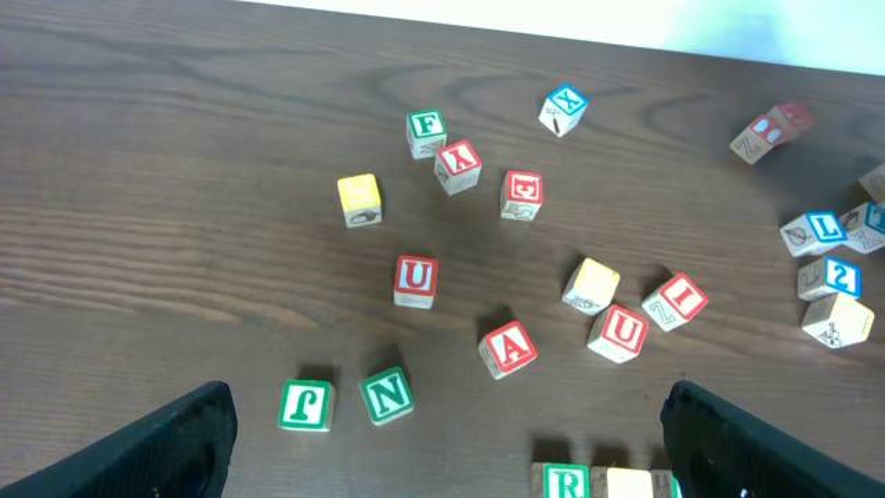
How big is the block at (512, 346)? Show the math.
Actual span: about 3.6 cm
Edges: (485, 360), (529, 338)
Apparent span = sqrt((529 - 485)^2 + (360 - 338)^2) = 49 px
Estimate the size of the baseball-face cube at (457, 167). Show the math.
Actual span: about 3.9 cm
Edges: (449, 145), (466, 188)
Apparent span = sqrt((466 - 449)^2 + (188 - 145)^2) = 46 px
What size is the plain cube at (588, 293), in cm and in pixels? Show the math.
Actual span: about 4.0 cm
Edges: (580, 310), (602, 266)
Apparent span = sqrt((602 - 580)^2 + (310 - 266)^2) = 49 px
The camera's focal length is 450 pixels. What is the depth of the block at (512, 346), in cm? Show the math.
Distance = focal length * actual span / apparent span = 450 * 3.6 / 49 = 33.1 cm
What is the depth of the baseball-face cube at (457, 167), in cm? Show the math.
Distance = focal length * actual span / apparent span = 450 * 3.9 / 46 = 38.2 cm
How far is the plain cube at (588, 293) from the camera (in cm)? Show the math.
Distance = focal length * actual span / apparent span = 450 * 4.0 / 49 = 36.7 cm
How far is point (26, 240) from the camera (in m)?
0.349
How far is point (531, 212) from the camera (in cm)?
38.2
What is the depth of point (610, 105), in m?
0.468
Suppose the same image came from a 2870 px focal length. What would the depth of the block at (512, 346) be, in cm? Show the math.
Distance = focal length * actual span / apparent span = 2870 * 3.6 / 49 = 210.9 cm
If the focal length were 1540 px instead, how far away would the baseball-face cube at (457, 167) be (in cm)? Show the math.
Distance = focal length * actual span / apparent span = 1540 * 3.9 / 46 = 130.6 cm
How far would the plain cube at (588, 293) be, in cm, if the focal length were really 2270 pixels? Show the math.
Distance = focal length * actual span / apparent span = 2270 * 4.0 / 49 = 185.3 cm
